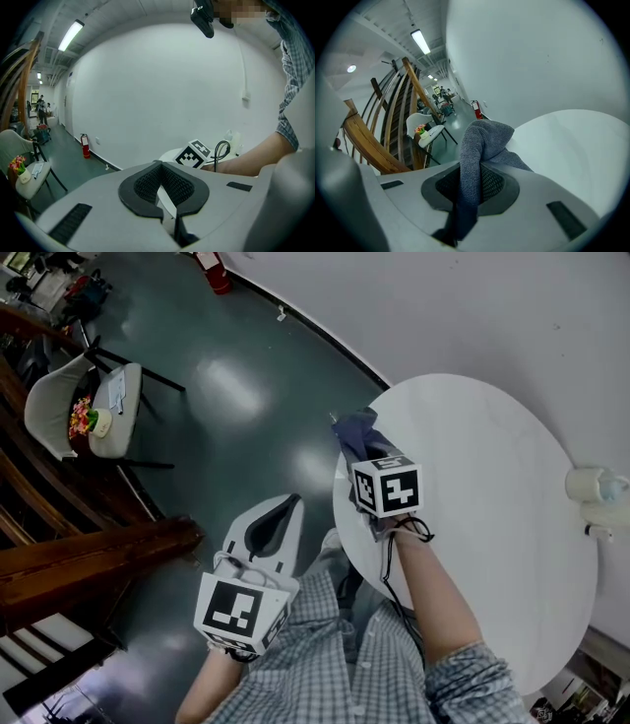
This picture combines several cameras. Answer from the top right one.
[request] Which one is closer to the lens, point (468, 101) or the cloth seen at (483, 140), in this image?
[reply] the cloth seen at (483, 140)
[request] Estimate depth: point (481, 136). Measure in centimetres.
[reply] About 10.1 cm from the camera.
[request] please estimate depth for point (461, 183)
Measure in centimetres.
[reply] Its depth is about 8.0 cm.
